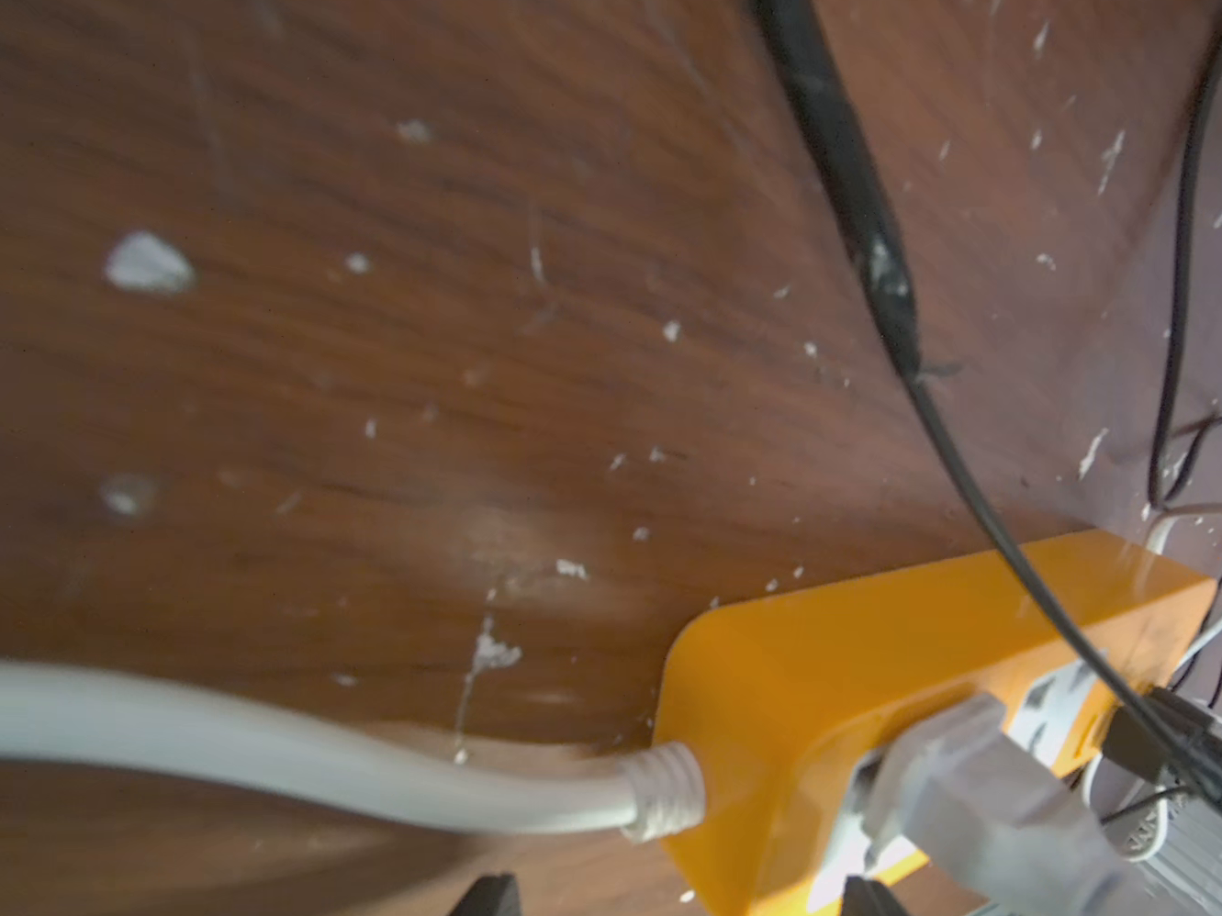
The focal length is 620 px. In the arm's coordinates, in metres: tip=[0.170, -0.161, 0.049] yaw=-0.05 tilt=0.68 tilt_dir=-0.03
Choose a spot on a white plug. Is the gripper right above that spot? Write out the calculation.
White plug: pixel (984, 801)
Spot straight below the gripper: (651, 841)
Offset right in the image ≈ 0.035 m
Offset up in the image ≈ 0.013 m
Image right, in the arm's axes = (cos(yaw), sin(yaw)) = (cos(-0.05), sin(-0.05)) = (0.999, -0.050)
Image up, in the arm's axes = (-sin(yaw), cos(yaw)) = (0.050, 0.999)
Move = offset right × image right + offset up × image up = 0.035 × (0.999, -0.050) + 0.013 × (0.050, 0.999) = (0.036, 0.011) m
Target = tip + move = (0.170, -0.161) + (0.036, 0.011) = (0.206, -0.150) m
Length of the move = √(0.036² + 0.011²) = 0.038 m
Lined up (within 0.02 m)? 0.038 ≥ 0.02, so no
